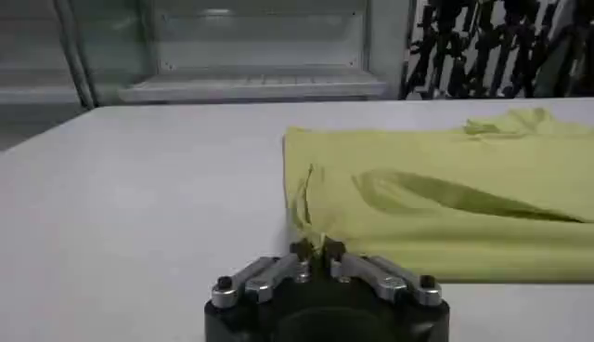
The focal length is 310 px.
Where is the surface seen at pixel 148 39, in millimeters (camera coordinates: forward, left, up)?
(1255, 614, 558)

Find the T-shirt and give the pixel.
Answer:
(445,201)

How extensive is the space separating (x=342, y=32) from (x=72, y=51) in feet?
3.175

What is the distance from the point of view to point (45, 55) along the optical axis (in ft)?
4.129

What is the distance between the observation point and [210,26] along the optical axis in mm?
1252

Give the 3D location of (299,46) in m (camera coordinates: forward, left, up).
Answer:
(1.306, -0.006, 0.546)

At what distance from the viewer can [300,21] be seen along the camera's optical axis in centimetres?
126.6

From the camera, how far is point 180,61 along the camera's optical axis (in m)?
1.297

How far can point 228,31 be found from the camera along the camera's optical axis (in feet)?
4.146

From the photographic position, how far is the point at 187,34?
1.262 meters

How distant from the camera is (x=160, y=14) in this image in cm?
122.0

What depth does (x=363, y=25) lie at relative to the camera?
1268 mm
